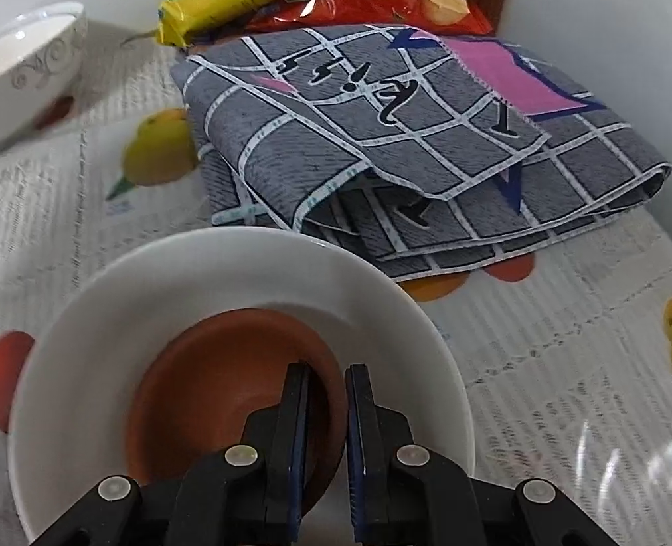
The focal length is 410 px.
### Work out which of pixel (360,82) and pixel (158,453) is closer to the camera.
pixel (158,453)

### Pixel (174,208) — depth? [metres] Number only.
0.201

### Camera distance of pixel (117,213)? [metres] Number only.
0.198

### Say which is nearer to the lens: pixel (99,76) or pixel (405,138).
pixel (405,138)

